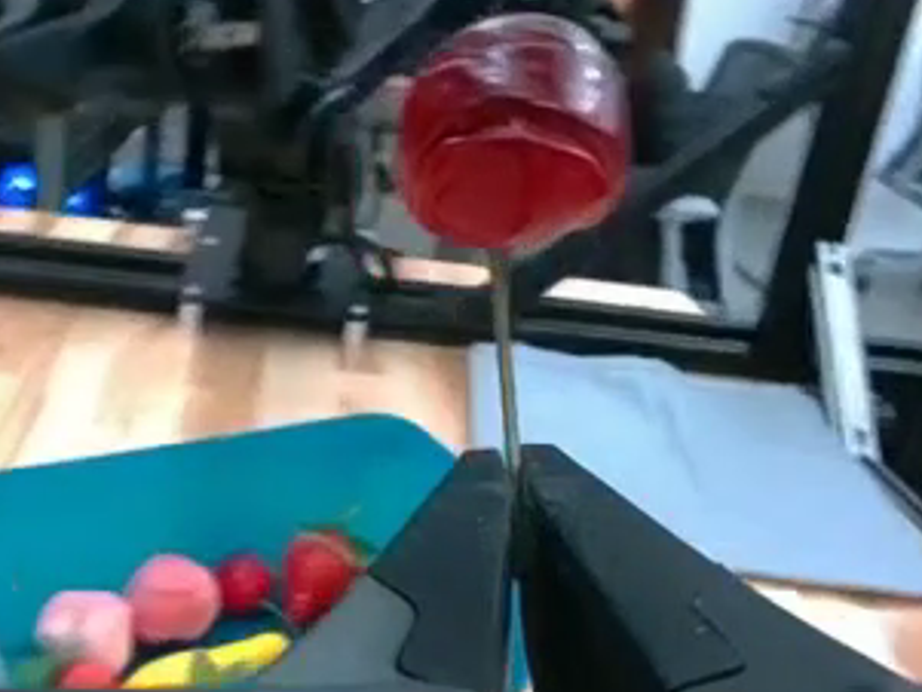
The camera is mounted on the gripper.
**Grasp planning: width of the red cherry, in inches? Reply in plain English.**
Close to 0.9 inches.

**Could you estimate how far the red cherry is from the camera, in inches? Reply in plain English.**
The red cherry sits about 3.6 inches away.

